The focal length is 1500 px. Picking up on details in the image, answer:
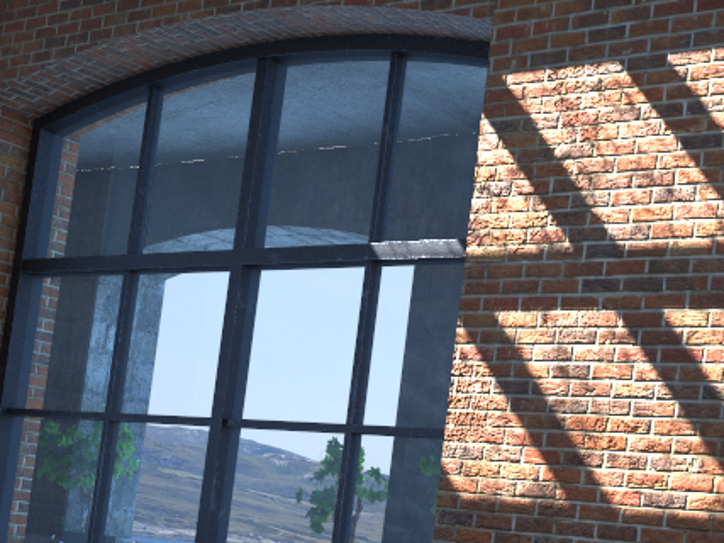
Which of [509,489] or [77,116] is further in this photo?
[77,116]

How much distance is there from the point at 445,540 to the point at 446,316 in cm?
123

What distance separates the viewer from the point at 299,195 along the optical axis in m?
7.53

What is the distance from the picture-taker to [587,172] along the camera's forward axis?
227 inches

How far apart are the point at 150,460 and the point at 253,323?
3.13 feet

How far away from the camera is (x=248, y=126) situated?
7888mm

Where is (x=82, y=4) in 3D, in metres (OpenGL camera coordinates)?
(-1.43, 1.37, -8.25)

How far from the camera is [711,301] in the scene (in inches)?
208

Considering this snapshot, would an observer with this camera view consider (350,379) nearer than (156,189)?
Yes

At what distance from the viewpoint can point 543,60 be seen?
6.05 metres

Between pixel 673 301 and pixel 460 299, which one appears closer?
pixel 673 301

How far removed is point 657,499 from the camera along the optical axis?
5.25m

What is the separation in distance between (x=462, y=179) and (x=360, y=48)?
92cm

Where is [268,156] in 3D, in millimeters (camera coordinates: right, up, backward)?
(-455, 563, -7736)

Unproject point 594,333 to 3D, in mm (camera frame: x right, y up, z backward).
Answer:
(868, -228, -5592)

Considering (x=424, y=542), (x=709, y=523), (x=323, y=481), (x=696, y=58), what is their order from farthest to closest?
(x=323, y=481) → (x=424, y=542) → (x=696, y=58) → (x=709, y=523)

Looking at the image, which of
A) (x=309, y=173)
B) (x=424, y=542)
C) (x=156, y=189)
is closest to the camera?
(x=424, y=542)

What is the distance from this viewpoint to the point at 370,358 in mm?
6984

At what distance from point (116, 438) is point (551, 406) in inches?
125

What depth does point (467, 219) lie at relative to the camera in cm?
677

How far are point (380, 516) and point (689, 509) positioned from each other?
75.9 inches

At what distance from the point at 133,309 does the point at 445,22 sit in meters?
2.52

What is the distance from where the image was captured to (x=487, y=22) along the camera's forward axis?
21.0 feet
